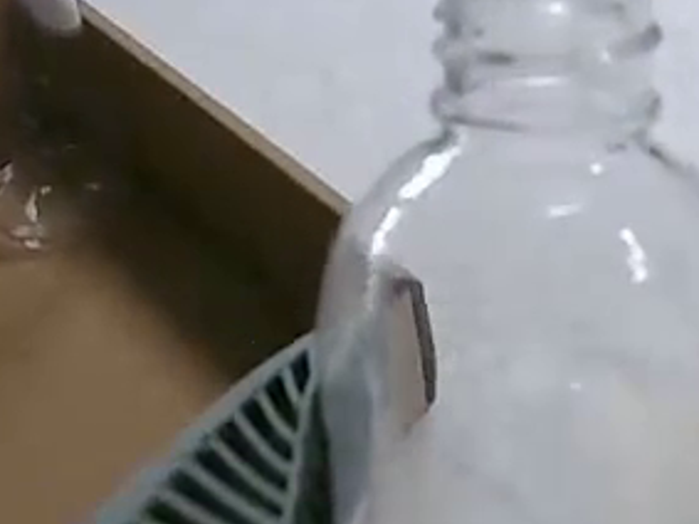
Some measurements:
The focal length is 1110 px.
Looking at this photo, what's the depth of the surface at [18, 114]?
324 mm

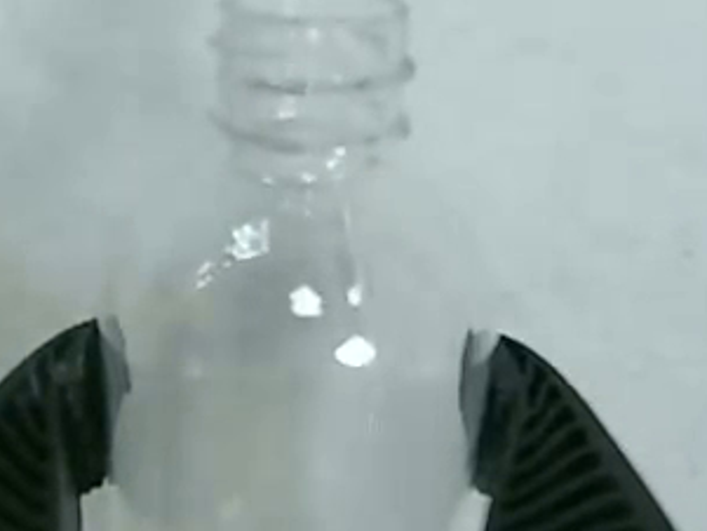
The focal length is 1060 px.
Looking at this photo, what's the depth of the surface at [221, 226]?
150 mm

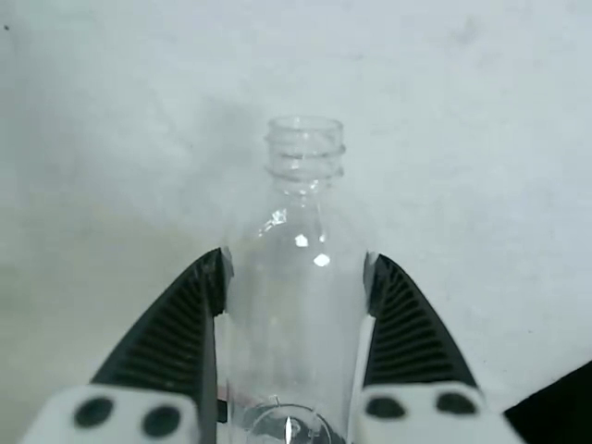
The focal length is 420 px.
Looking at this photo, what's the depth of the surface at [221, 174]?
150 mm

